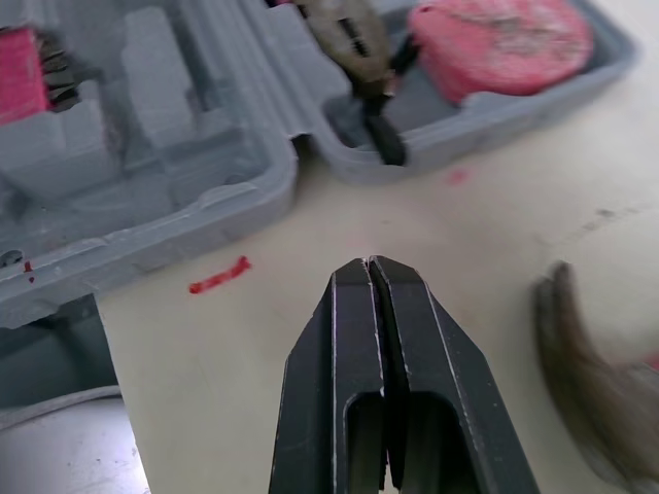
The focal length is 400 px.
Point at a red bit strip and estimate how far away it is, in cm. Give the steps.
Pixel: (241, 267)
Opposite edges: (191, 293), (249, 261)
Apparent span = √((249 - 191)² + (293 - 261)²) = 66 px
Actual span ≈ 2.0 cm
Depth = focal length × actual span / apparent span = 400 × 2.0 / 66 = 12.1 cm
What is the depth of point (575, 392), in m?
0.109
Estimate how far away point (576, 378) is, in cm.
11.0
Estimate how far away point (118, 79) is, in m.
0.150
